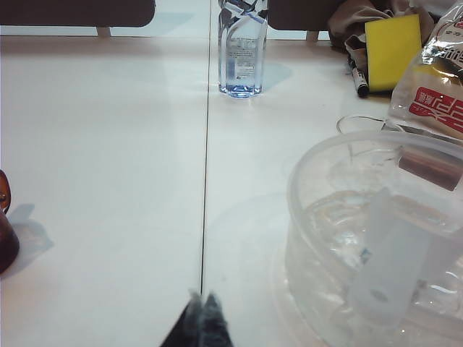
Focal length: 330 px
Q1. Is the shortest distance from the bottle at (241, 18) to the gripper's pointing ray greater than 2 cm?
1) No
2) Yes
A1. 2

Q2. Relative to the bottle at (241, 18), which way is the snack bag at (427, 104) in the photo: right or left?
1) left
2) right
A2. 2

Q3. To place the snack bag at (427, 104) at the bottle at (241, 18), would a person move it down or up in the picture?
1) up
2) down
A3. 1

